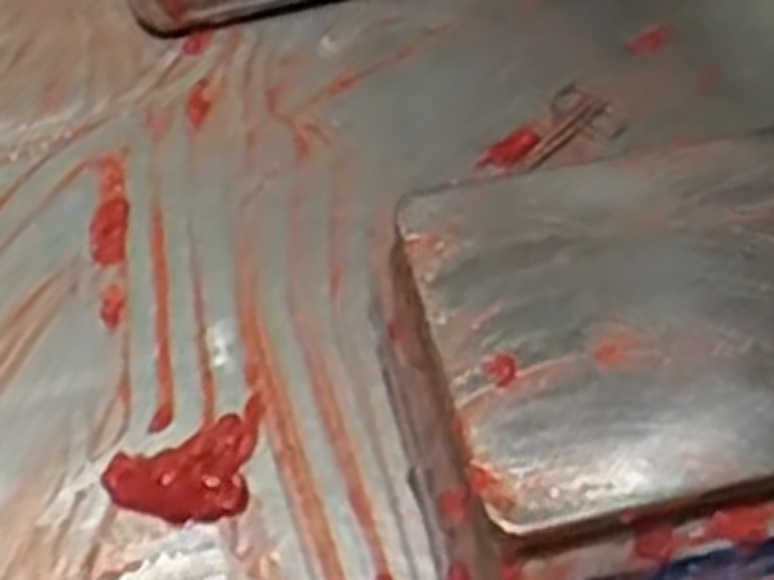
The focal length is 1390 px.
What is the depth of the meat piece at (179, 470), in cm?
72.5
